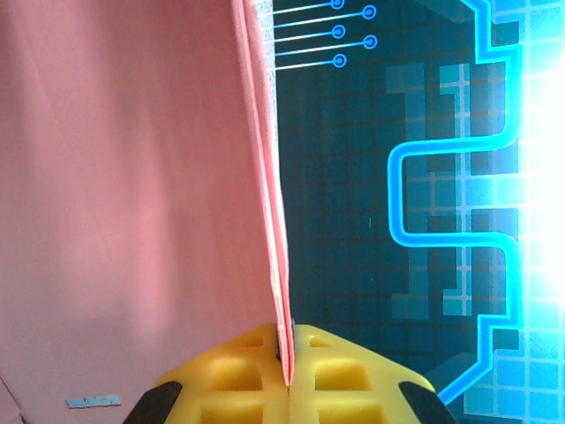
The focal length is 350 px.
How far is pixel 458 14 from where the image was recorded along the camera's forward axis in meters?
0.41

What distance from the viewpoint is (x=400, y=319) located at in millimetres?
451

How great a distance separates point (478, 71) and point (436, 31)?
0.07 meters

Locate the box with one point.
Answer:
(133, 195)

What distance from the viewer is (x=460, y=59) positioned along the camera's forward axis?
41.2 centimetres

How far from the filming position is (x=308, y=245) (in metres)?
0.47

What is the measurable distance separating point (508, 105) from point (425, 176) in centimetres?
12.3

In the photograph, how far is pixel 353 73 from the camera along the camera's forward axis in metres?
0.44

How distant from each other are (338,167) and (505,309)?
0.27 metres

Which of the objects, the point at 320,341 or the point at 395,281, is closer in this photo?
the point at 320,341

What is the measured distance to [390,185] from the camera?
44.1 cm

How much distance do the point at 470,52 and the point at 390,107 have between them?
109mm

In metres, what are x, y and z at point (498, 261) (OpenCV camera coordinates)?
(0.262, 0.056, 0.419)

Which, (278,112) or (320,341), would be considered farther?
(278,112)

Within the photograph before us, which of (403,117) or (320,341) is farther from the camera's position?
(403,117)

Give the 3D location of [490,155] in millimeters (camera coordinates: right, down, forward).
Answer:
(249, -72, 412)

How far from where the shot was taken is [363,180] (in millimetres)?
448

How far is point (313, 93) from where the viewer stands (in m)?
0.45
